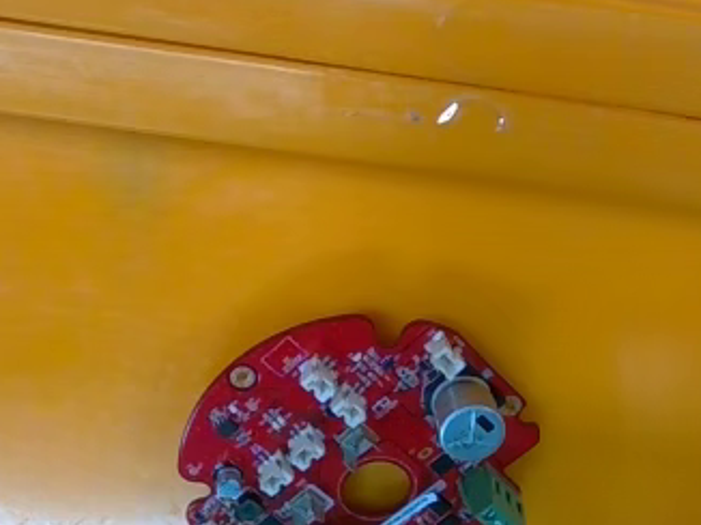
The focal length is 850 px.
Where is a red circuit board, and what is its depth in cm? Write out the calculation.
Pixel: (259, 405)
Opposite edges: (182, 445), (506, 465)
Span in pixels = sqrt((506 - 182)^2 + (465 - 445)^2) = 325 px
Actual span ≈ 8.6 cm
Depth = focal length * actual span / span in pixels = 850 * 8.6 / 325 = 22.5 cm
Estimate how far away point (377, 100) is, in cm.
14.1
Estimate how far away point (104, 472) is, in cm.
23.7
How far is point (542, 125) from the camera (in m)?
0.142
